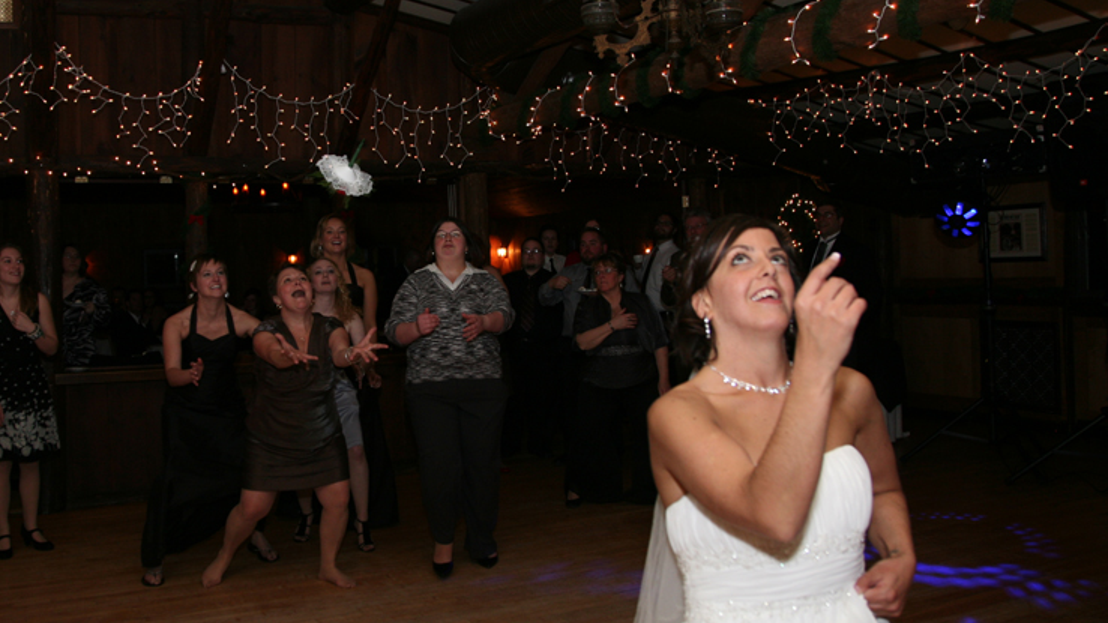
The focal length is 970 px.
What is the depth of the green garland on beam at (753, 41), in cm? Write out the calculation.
Edges: (771, 5), (744, 77)
Physical size ≈ 38.9 cm
Size in the image = √((771 − 744)² + (77 − 5)²) = 77 px
Depth = focal length × physical size / size in the image = 970 × 38.9 / 77 = 490.0 cm
